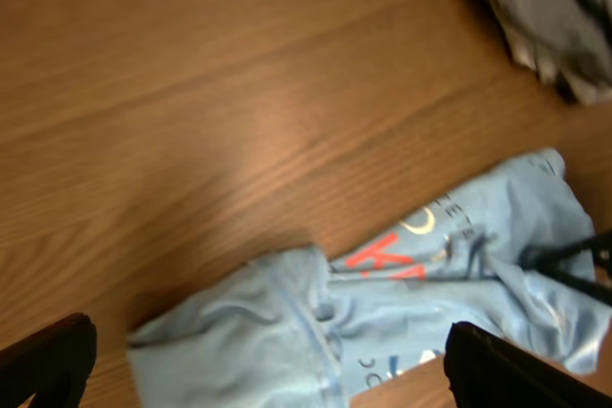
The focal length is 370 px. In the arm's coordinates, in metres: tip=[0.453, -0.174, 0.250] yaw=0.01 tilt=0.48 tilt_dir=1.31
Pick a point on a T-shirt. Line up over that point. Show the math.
T-shirt: pixel (385, 306)
Where the gripper would land: (233, 242)
Gap right in the image ≈ 0.142 m
Gap up in the image ≈ -0.059 m
Image right, in the arm's axes = (cos(yaw), sin(yaw)) = (cos(0.01), sin(0.01)) = (1.000, 0.010)
Image up, in the arm's axes = (-sin(yaw), cos(yaw)) = (-0.010, 1.000)
Move = gap right · image right + gap up · image up = 0.142 · (1.000, 0.010) + (-0.059) · (-0.010, 1.000) = (0.143, -0.058) m
Goal = tip + move = (0.453, -0.174) + (0.143, -0.058) = (0.596, -0.232) m
Distance to move = √(0.143² + (-0.058)²) = 0.154 m
Lined up to begin with (within 0.02 m)? 0.154 ≥ 0.02, so no
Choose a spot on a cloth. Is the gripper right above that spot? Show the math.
Cloth: pixel (271, 368)
Where the gripper would land: (233, 242)
Gap right in the image ≈ 0.032 m
Gap up in the image ≈ -0.105 m
Image right, in the arm's axes = (cos(yaw), sin(yaw)) = (cos(0.01), sin(0.01)) = (1.000, 0.010)
Image up, in the arm's axes = (-sin(yaw), cos(yaw)) = (-0.010, 1.000)
Move = gap right · image right + gap up · image up = 0.032 · (1.000, 0.010) + (-0.105) · (-0.010, 1.000) = (0.033, -0.105) m
Goal = tip + move = (0.453, -0.174) + (0.033, -0.105) = (0.486, -0.279) m
Distance to move = √(0.033² + (-0.105)²) = 0.110 m
Lined up (within 0.02 m)? 0.110 ≥ 0.02, so no
